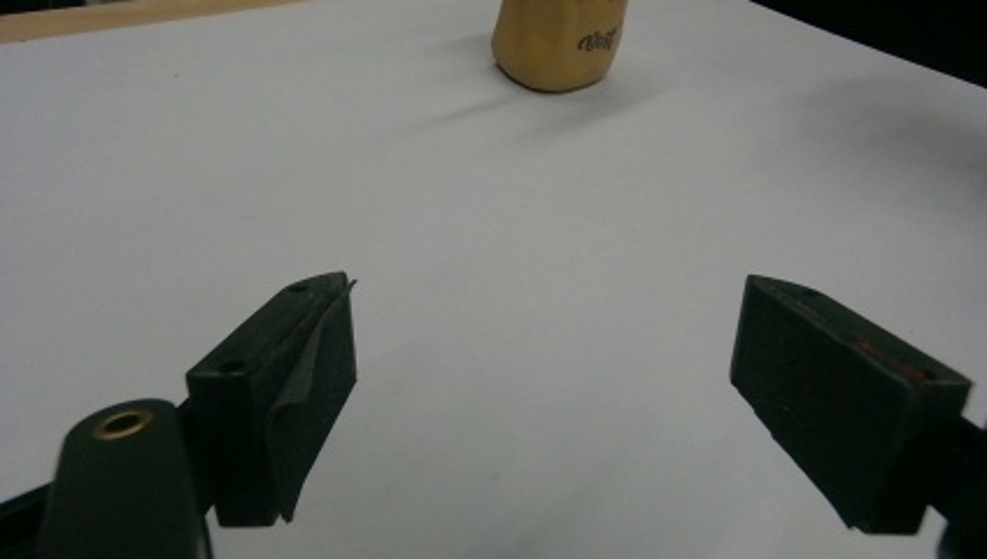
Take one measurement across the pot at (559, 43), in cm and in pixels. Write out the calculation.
Real span: about 7.9 cm
Edge pixels: (492, 46), (615, 46)
Span in the image = 615 - 492 = 123 px
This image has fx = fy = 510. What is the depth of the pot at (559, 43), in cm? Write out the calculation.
Depth = focal length * real span / span in the image = 510 * 7.9 / 123 = 32.8 cm
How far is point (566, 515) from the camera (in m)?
0.150
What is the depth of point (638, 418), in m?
0.176
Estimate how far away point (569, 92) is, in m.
0.336
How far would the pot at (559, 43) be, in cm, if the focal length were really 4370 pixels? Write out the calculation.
Depth = focal length * real span / span in the image = 4370 * 7.9 / 123 = 280.7 cm
